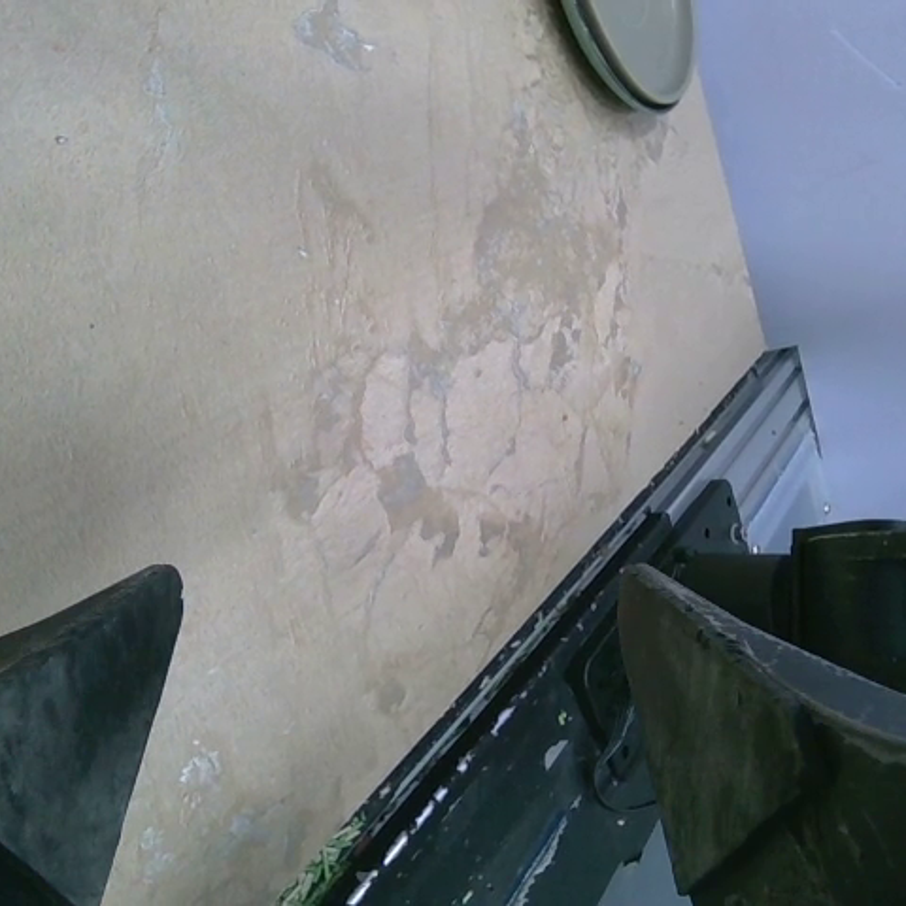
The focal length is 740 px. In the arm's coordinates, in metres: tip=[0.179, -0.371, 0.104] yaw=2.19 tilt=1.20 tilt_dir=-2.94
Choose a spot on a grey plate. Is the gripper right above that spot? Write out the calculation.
Grey plate: pixel (638, 42)
Where the gripper would land: (180, 587)
Error right in the picture ≈ 0.243 m
Error up in the picture ≈ 0.310 m
Picture right, in the arm's axes = (cos(yaw), sin(yaw)) = (cos(2.19), sin(2.19)) = (-0.580, 0.814)
Picture up, in the arm's axes = (-sin(yaw), cos(yaw)) = (-0.814, -0.580)
Move = error right × picture right + error up × picture up = 0.243 × (-0.580, 0.814) + 0.310 × (-0.814, -0.580) = (-0.393, 0.018) m
New position = tip + move = (0.179, -0.371) + (-0.393, 0.018) = (-0.214, -0.353) m
Length of the move = √((-0.393)² + 0.018²) = 0.393 m
Lined up (within 0.02 m)? 0.393 ≥ 0.02, so no
